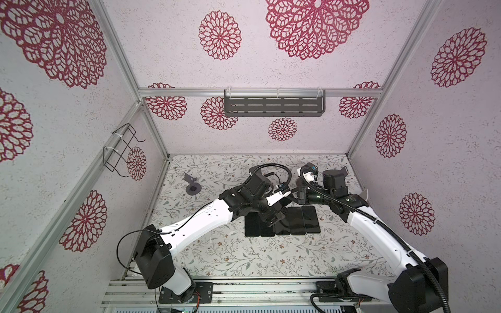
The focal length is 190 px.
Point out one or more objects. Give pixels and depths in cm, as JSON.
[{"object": "black phone on purple stand", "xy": [252, 228], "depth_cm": 92.3}, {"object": "white phone stand", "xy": [365, 194], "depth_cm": 91.1}, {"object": "far left grey stand", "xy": [194, 188], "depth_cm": 106.4}]
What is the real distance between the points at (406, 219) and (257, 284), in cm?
70.1
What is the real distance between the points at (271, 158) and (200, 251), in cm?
67.2
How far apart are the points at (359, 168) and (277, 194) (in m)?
0.80
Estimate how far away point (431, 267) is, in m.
0.43
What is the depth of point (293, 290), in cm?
76.9
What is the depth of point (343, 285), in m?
0.67
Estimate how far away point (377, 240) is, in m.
0.48
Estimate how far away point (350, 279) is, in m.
0.64
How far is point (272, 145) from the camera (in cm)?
124.7
